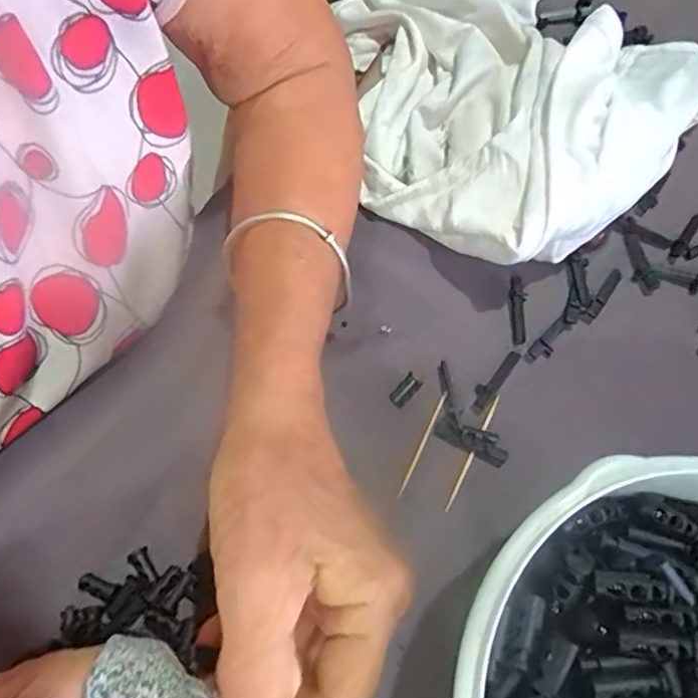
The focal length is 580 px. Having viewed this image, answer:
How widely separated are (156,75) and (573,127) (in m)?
0.190

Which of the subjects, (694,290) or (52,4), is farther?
(694,290)

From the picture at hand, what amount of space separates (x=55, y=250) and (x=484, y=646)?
0.684ft

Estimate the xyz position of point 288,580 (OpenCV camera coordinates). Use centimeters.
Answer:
(-1.7, 6.7, 16.9)

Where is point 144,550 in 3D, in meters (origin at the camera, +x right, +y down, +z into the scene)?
(-0.087, 0.087, 0.254)

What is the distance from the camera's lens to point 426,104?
31.4 cm

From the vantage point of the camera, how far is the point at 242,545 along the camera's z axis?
173mm

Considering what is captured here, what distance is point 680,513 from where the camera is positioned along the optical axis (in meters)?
0.213

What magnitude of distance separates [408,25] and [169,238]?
19.0 centimetres

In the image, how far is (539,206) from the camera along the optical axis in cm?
26.3

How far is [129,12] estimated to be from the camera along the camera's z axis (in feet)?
0.665

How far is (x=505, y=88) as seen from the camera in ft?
0.972

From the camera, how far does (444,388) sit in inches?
11.02

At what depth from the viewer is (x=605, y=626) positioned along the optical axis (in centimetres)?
19.0

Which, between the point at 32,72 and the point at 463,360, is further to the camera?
the point at 463,360

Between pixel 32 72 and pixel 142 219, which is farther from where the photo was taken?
pixel 142 219

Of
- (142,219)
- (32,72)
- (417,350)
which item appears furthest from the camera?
(417,350)

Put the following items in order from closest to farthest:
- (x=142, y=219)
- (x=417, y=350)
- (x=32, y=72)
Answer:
(x=32, y=72)
(x=142, y=219)
(x=417, y=350)

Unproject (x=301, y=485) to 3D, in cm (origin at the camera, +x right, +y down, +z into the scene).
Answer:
(-1.5, 4.4, 18.7)

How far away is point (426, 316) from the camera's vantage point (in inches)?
11.58

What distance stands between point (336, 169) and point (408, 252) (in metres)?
0.066

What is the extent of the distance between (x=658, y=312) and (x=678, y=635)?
17.1cm

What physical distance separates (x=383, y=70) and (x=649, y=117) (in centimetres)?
15.4
